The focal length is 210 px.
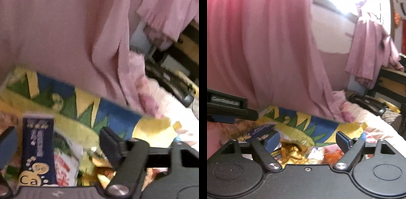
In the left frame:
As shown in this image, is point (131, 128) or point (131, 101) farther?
point (131, 101)

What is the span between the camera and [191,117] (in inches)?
18.59

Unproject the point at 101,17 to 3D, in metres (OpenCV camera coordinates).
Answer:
(0.008, -0.162, 0.384)

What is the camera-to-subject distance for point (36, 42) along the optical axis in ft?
1.235

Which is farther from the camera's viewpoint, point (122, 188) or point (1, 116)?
point (1, 116)

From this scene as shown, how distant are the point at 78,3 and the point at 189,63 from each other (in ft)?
2.023

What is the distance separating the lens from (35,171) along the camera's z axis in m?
0.186

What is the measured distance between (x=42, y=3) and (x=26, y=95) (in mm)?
174

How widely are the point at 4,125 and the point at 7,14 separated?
0.187 m

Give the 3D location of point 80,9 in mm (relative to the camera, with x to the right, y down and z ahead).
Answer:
(-33, -179, 381)

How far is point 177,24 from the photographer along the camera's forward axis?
65.1 cm

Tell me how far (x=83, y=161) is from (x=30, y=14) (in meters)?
0.269

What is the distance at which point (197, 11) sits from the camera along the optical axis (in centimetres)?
69.1

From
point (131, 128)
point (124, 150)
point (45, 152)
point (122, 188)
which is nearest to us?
point (122, 188)

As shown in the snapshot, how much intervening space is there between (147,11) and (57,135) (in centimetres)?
56.5

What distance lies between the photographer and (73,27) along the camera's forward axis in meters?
0.399

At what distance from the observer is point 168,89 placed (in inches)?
23.15

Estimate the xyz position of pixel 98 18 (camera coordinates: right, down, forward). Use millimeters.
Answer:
(3, -162, 389)

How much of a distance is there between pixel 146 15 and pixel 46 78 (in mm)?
476

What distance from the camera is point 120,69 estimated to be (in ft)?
1.564

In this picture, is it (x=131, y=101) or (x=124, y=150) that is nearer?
(x=124, y=150)

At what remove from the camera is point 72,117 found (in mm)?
365

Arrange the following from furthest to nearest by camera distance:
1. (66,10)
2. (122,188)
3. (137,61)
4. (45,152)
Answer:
(137,61), (66,10), (45,152), (122,188)
